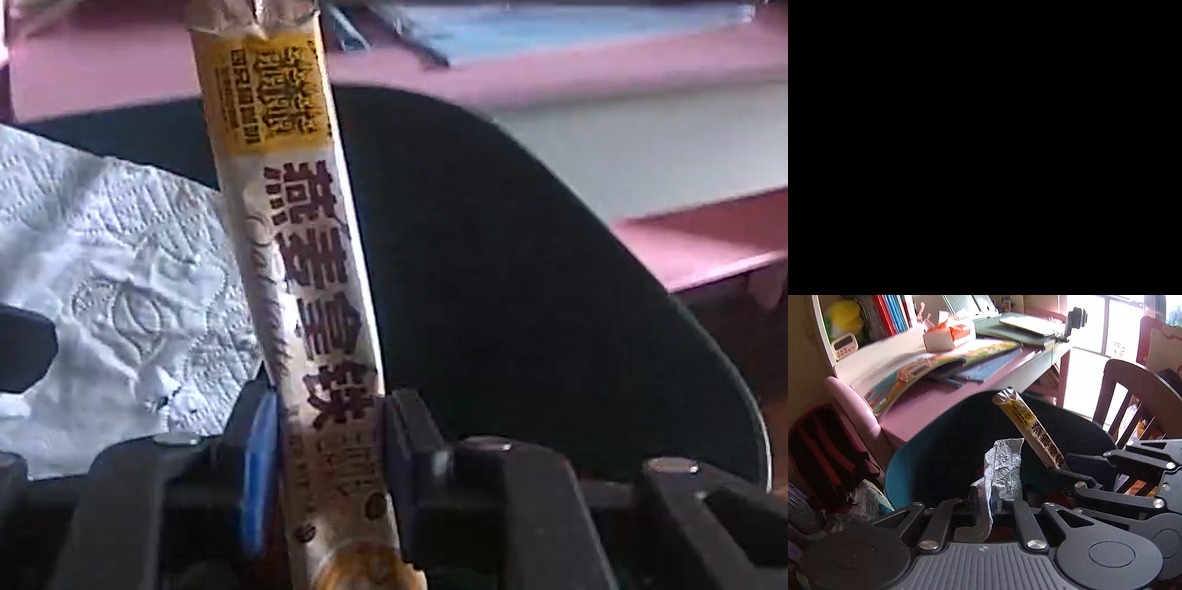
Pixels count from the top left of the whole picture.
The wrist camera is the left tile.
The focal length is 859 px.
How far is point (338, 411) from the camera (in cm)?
12.7
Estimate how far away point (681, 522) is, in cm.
7.5
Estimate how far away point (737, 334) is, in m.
1.262
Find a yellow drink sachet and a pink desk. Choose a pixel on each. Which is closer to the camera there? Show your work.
Yellow drink sachet: pixel (291, 228), depth: about 12.6 cm
Pink desk: pixel (580, 63), depth: about 35.1 cm
Comparison: 12.6 < 35.1
Closer to the camera: yellow drink sachet
